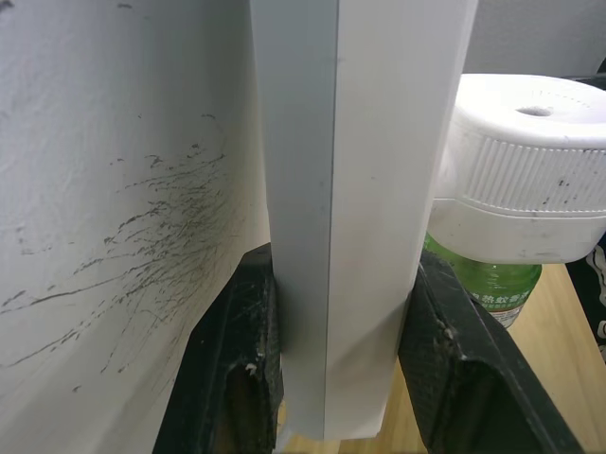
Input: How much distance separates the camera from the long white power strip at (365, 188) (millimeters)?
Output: I'd say 60 millimeters.
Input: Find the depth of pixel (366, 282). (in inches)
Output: I'd estimate 2.7 inches.
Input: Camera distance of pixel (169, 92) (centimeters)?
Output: That's 7.4 centimeters.
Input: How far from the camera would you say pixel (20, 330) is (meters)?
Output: It's 0.063 meters away.
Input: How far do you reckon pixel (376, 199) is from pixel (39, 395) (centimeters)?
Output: I'd say 7.2 centimeters.
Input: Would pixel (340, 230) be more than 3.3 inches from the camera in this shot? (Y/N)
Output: N.
